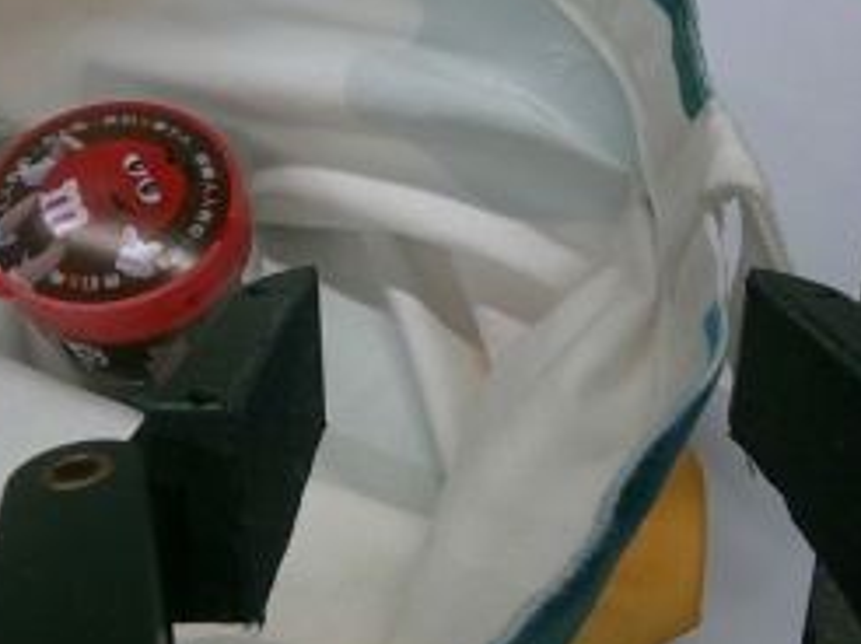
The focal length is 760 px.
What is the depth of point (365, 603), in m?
0.183
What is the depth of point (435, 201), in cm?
23.1
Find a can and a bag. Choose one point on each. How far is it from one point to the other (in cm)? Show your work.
Can: pixel (113, 229), depth ≈ 18.2 cm
Bag: pixel (407, 12), depth ≈ 22.2 cm
Gap across the image ≈ 9.4 cm
Depth gap = 22.2 − 18.2 = 4.0 cm
Distance = √(gap across the image² + depth gap²) = √(9.4² + 4.0²) = 10.2 cm
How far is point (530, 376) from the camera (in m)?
0.191
